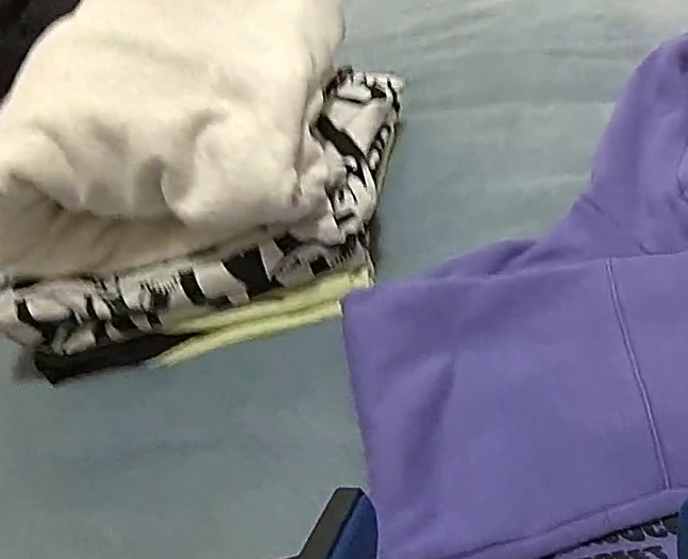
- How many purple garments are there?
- There is one purple garment.
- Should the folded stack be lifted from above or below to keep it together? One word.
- Below
- How far into the scene is the spot at x=13, y=209, counting from the camera?
- 36.5cm
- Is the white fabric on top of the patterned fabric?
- Yes, it's on top.
